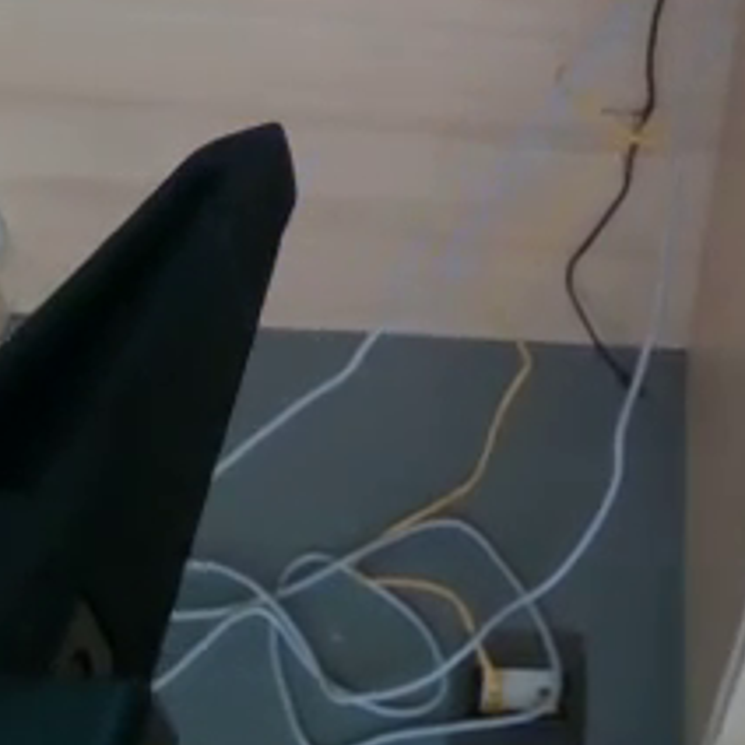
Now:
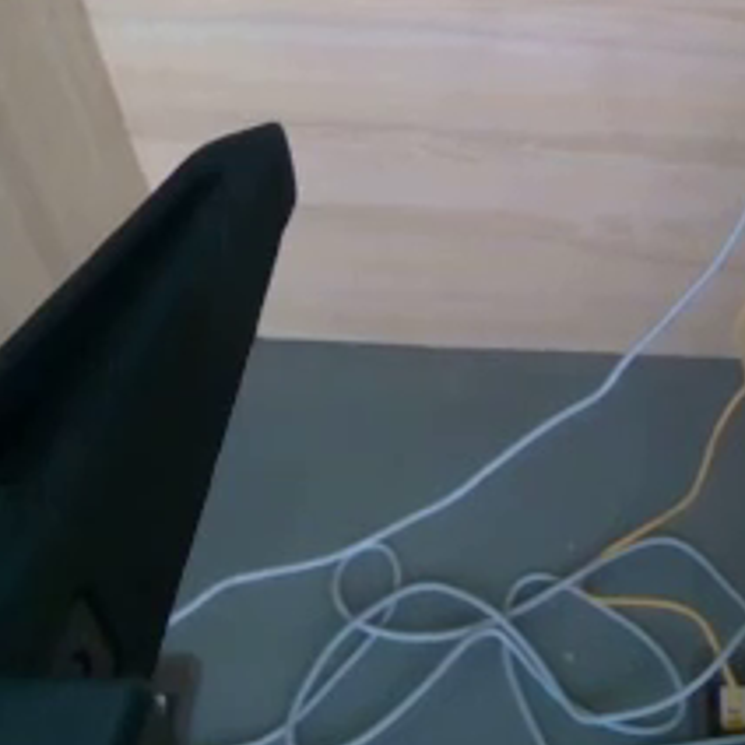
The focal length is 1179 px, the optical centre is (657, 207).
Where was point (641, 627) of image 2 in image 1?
[411, 608]
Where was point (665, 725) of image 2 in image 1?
[423, 706]
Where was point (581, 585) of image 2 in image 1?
[356, 565]
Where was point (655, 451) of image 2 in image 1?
[449, 433]
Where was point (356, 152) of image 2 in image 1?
[115, 127]
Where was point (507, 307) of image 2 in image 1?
[309, 287]
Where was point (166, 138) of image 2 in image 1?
out of view
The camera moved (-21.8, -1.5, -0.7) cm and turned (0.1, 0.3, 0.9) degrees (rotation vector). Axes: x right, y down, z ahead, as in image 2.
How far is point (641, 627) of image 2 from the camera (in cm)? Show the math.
Same point in image 1: (411, 608)
Lens distortion: small
Without the rotation = (411, 608) rotated by (-0.1, -0.3, -0.9) degrees = (411, 615)
Parallax in x = 411 - 641 = -230 px
Pixels from centre = 411 - 657 = -246 px
Depth = (focal length * move right - pixels from centre * move ahead) / parallax = (1179 * (-21.8) - (-246) * (-0.7)) / (-230) = (-25702.2 - 172.2) / (-230) = -25874.4 / (-230) = 112.5 cm
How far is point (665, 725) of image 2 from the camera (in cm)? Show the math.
Same point in image 1: (423, 706)
Lens distortion: small
Without the rotation = (423, 706) rotated by (-0.1, -0.3, -0.9) degrees = (424, 713)
Parallax in x = 424 - 665 = -241 px
Pixels from centre = 424 - 657 = -233 px
Depth = (focal length * move right - pixels from centre * move ahead) / parallax = (1179 * (-21.8) - (-233) * (-0.7)) / (-241) = (-25702.2 - 163.1) / (-241) = -25865.3 / (-241) = 107.3 cm
